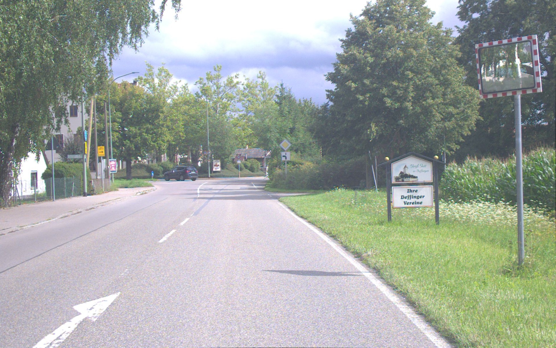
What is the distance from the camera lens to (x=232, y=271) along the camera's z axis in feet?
44.1

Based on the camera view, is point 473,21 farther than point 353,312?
Yes

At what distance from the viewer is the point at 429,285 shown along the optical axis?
1147 cm

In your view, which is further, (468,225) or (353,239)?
(468,225)

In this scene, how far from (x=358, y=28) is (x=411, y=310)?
41719 millimetres

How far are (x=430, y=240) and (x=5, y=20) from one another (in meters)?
9.77

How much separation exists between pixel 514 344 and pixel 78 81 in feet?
76.5

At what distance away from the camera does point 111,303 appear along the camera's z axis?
10455 mm

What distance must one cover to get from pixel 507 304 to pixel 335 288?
2538mm

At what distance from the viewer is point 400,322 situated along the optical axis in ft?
30.4

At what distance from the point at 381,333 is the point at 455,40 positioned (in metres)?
42.7

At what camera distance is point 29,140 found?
33.9 metres

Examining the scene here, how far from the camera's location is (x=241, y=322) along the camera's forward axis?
9205 mm

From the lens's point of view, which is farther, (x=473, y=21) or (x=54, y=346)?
(x=473, y=21)

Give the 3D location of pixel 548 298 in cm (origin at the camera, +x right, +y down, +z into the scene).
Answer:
(285, 134, 1041)

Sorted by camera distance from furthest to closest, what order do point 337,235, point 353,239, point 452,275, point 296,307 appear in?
point 337,235
point 353,239
point 452,275
point 296,307

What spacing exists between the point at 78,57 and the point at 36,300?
19244 mm

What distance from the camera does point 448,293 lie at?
10.6 metres

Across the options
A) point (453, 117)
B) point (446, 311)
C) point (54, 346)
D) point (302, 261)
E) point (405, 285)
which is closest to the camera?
point (54, 346)

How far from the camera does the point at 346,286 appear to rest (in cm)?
1208

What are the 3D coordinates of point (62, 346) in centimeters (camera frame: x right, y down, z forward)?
(-173, 142, 807)

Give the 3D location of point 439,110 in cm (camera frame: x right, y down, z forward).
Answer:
(784, -286, 4766)

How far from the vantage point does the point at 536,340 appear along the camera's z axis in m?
7.74
